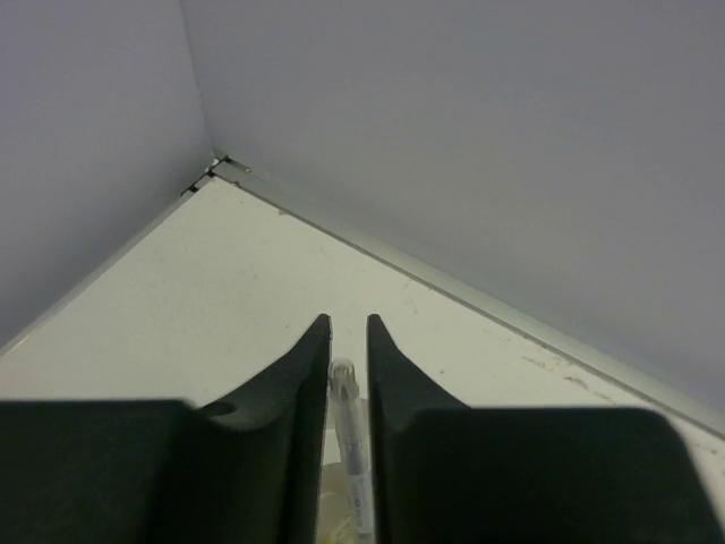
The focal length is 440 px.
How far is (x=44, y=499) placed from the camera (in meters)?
0.031

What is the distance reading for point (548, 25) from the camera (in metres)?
0.259

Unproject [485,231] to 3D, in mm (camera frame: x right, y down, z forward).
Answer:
(104, -39, 398)

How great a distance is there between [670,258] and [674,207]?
47 mm

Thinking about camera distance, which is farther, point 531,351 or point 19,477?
point 531,351

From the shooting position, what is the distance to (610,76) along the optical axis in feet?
0.859

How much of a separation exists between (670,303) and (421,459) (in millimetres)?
397

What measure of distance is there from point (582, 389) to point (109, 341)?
1.348 ft

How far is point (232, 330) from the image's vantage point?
385 mm

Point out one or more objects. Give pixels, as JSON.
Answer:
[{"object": "thin clear pen", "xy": [349, 421]}]

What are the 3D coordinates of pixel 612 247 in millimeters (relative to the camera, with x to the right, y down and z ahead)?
(190, -22, 343)

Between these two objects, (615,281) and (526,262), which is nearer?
(615,281)

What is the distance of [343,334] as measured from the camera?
395 mm

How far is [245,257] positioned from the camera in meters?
0.431

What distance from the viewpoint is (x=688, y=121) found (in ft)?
0.845

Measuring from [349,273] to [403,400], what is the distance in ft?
1.161

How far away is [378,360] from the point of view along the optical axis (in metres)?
0.105
